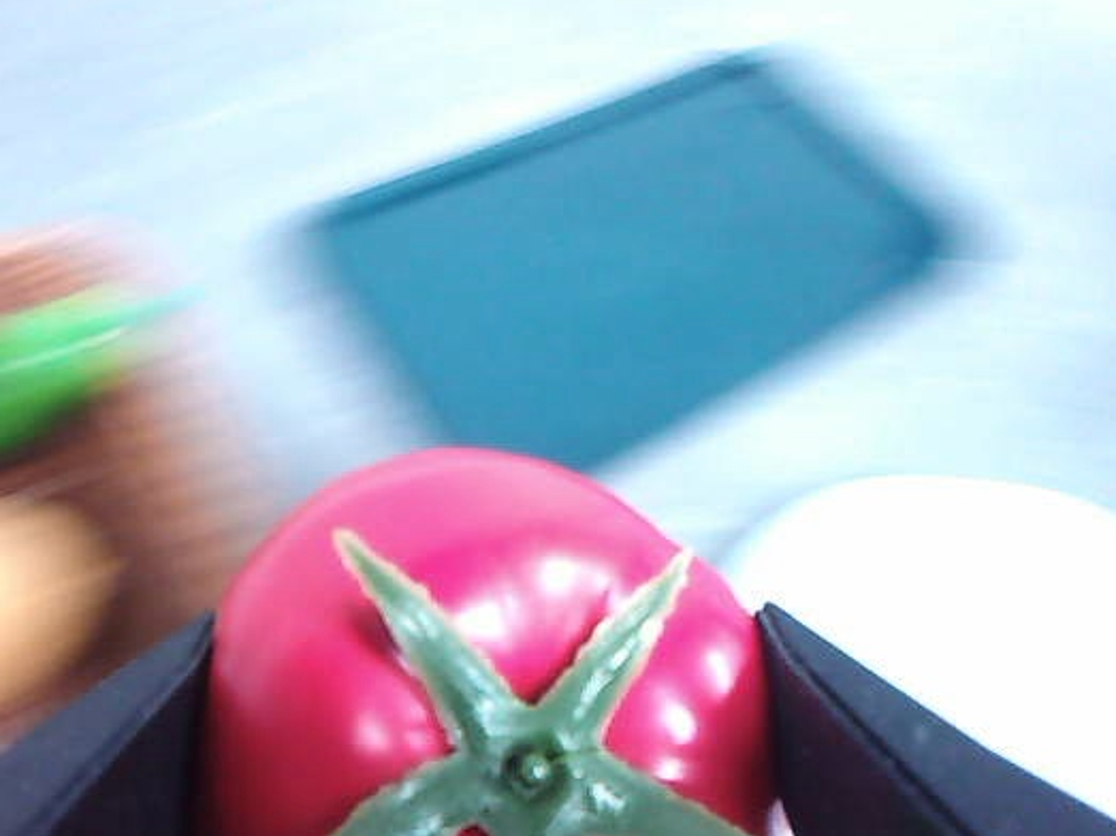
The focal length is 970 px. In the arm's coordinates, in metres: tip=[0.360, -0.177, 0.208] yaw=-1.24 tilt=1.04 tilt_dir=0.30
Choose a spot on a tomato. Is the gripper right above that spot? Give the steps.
Tomato: at (489, 692)
Spot straight below the gripper: (501, 636)
Error right in the image ≈ -0.002 m
Error up in the image ≈ -0.016 m
Image right, in the arm's axes = (cos(yaw), sin(yaw)) = (cos(-1.24), sin(-1.24)) = (0.325, -0.946)
Image up, in the arm's axes = (-sin(yaw), cos(yaw)) = (0.946, 0.325)
Move = error right · image right + error up · image up = -0.002 · (0.325, -0.946) + (-0.016) · (0.946, 0.325) = (-0.016, -0.003) m
Target = tip + move = (0.360, -0.177) + (-0.016, -0.003) = (0.344, -0.180) m
Length of the move = √((-0.016)² + (-0.003)²) = 0.016 m
Lined up (within 0.02 m)? 0.016 < 0.02, so yes
